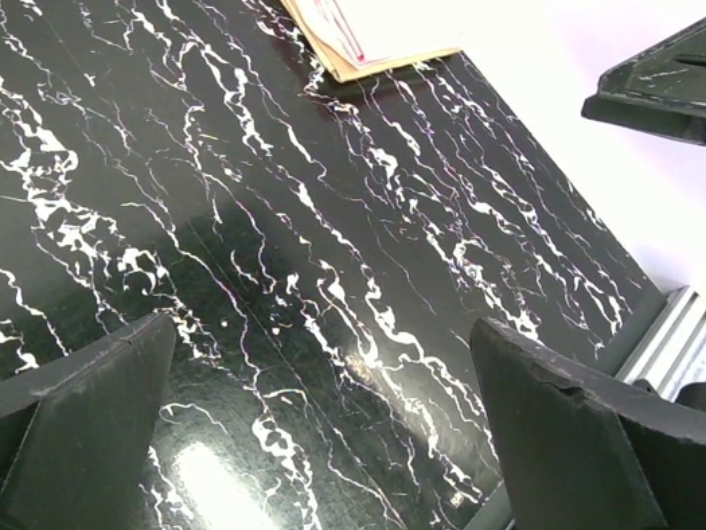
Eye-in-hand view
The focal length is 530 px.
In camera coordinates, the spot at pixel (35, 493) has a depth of 3 inches.
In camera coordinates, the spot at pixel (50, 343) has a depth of 16 inches.
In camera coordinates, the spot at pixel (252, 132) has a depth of 22 inches.
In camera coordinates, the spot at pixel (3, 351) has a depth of 15 inches.
